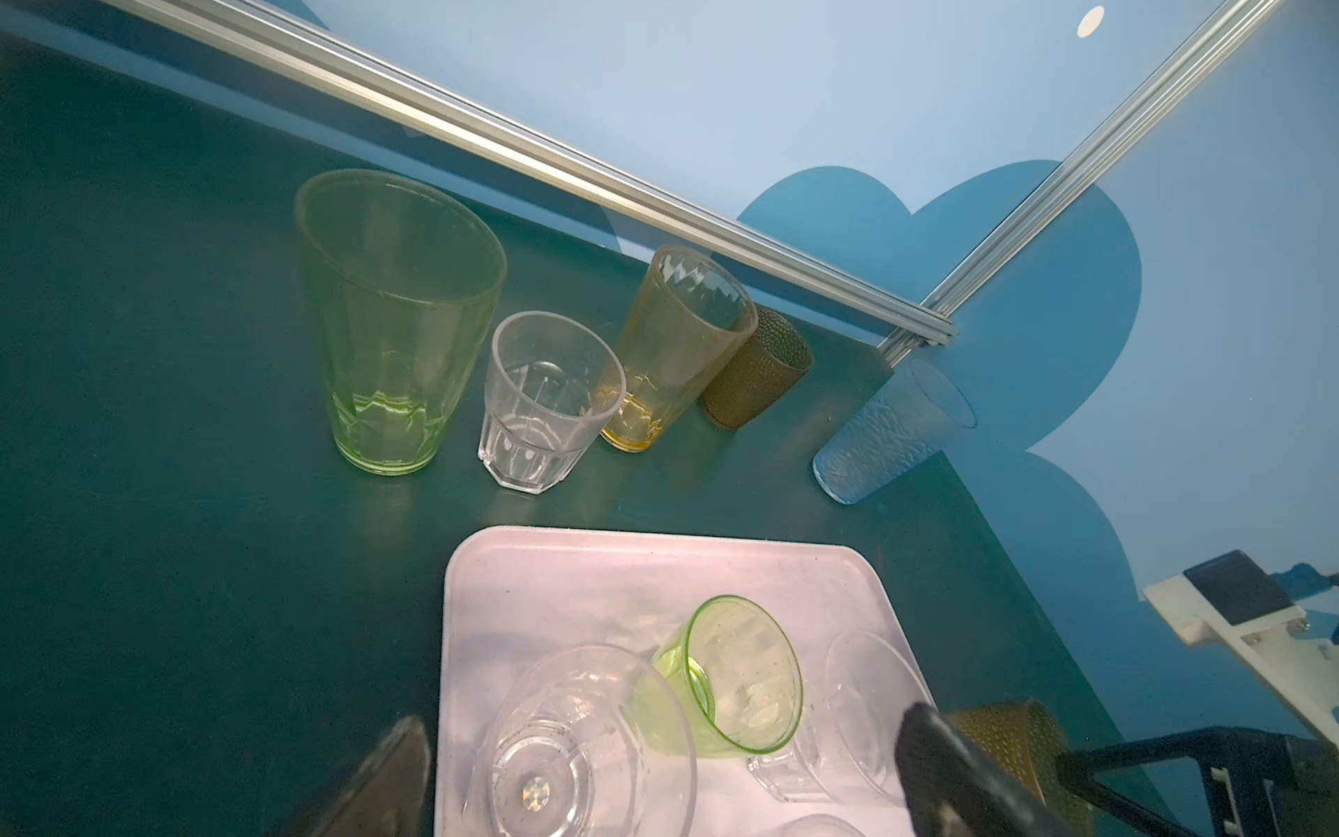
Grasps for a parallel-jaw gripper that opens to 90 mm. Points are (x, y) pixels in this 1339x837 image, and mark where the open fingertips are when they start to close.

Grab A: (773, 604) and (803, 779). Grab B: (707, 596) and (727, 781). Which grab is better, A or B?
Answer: B

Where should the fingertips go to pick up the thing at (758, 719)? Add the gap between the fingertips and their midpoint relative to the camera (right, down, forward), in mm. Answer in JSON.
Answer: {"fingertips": [[704, 594], [725, 783]], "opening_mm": 89, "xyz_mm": [28, 121, 257]}

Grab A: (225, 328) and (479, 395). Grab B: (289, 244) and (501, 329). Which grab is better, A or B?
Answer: B

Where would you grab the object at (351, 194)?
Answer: [[282, 259], [504, 315]]

